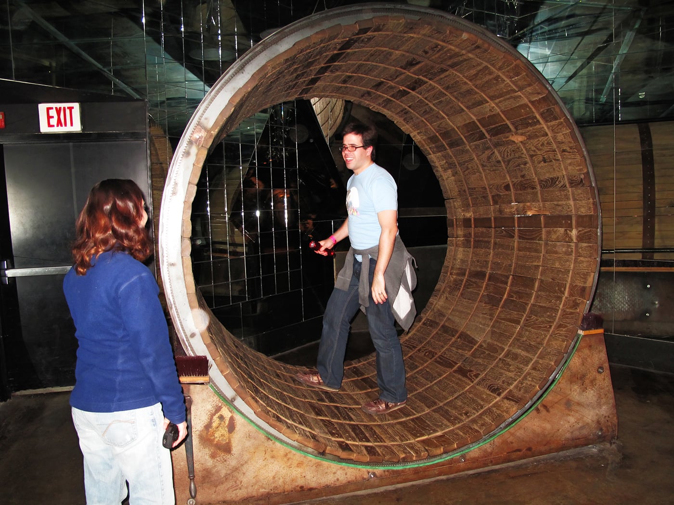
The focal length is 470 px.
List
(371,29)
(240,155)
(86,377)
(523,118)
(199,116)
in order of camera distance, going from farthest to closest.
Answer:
1. (240,155)
2. (523,118)
3. (371,29)
4. (199,116)
5. (86,377)

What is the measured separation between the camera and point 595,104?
527cm

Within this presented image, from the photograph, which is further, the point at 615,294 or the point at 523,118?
the point at 615,294

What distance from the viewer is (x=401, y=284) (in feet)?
10.2

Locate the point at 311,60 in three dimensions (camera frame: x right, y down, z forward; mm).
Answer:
(-154, -1172, 2881)

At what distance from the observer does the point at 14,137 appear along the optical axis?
13.4 ft

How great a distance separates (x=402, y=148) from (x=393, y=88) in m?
2.39

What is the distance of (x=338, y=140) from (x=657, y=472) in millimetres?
4367

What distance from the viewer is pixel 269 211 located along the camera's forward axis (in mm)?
5266

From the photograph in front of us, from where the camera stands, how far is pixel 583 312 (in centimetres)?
320

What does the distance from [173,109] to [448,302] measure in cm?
311

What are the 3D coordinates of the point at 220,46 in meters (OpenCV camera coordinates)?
(-1.11, -1.95, 4.48)

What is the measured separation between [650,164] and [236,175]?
441 centimetres

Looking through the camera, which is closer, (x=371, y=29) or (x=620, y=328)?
(x=371, y=29)

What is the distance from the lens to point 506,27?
17.6 ft

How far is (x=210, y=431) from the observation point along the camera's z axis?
2.45m

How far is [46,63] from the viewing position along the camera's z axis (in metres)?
4.20

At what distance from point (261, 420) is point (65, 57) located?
3745 mm

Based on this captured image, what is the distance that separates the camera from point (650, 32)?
4906 mm

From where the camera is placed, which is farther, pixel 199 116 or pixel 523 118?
pixel 523 118

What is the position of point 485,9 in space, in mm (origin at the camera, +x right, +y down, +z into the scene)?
(1659, -2713, 5281)

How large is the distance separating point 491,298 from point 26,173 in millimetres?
4268

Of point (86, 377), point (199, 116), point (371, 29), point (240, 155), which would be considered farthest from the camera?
point (240, 155)
